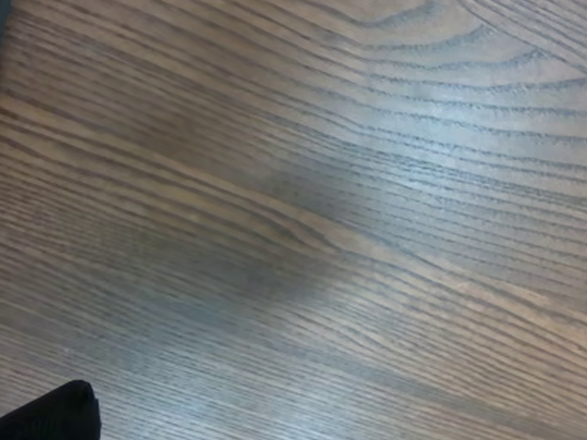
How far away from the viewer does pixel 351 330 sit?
10.64 inches

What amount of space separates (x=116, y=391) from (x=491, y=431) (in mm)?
221

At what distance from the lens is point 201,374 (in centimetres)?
27.7

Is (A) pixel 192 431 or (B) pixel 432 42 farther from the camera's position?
(A) pixel 192 431

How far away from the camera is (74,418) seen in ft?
0.30

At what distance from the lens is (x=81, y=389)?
0.307ft

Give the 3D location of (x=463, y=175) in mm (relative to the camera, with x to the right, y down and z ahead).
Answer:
(92, -24, 255)

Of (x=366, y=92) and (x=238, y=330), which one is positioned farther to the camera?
(x=238, y=330)

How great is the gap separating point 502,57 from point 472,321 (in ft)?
0.47

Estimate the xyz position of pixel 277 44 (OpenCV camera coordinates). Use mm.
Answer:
(-7, -87, 247)

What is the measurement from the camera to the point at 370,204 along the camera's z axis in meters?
0.26

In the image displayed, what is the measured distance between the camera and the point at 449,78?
0.25 metres

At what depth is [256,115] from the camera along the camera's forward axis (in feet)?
0.83

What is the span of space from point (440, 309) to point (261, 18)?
7.11 inches

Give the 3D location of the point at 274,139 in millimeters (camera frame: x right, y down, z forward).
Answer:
(-9, -41, 254)

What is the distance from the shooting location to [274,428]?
0.28m

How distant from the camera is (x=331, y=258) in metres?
0.26

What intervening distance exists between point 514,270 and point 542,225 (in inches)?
1.17

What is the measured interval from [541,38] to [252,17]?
14.9 centimetres

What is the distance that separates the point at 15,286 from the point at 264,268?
0.13m
